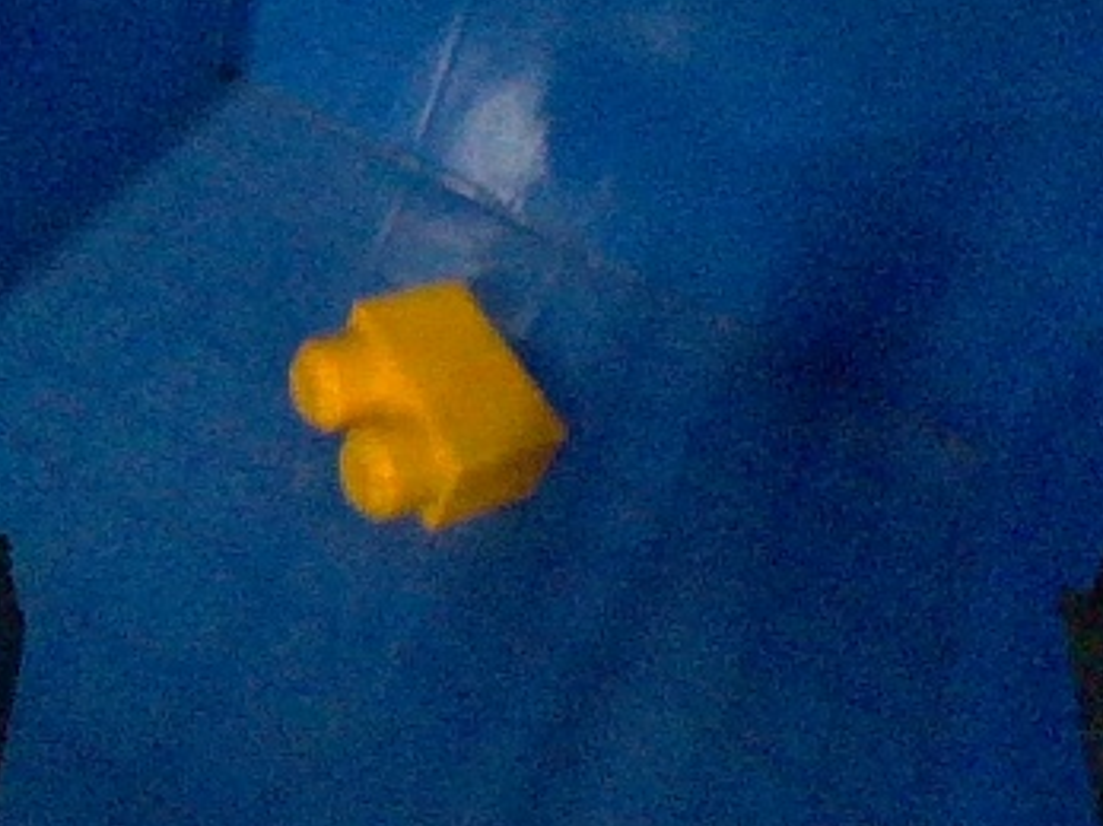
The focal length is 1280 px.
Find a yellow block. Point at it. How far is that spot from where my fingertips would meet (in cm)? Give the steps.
Where the fingertips would meet: pixel (541, 602), depth ≈ 10.0 cm
Yellow block: pixel (430, 411), depth ≈ 34.8 cm
Ahead = object depth − fingertip depth = 34.8 − 10.0 = 24.8 cm
Right of the fingertips ≈ -0.9 cm
Down from the fingertips ≈ 0.4 cm
Straight-line distance = √(ahead² + right² + down²) = √(24.8² + (-0.9)² + 0.4²) = 24.8 cm
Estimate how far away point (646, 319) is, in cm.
44.0
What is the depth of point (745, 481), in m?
0.400
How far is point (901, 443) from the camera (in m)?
0.427
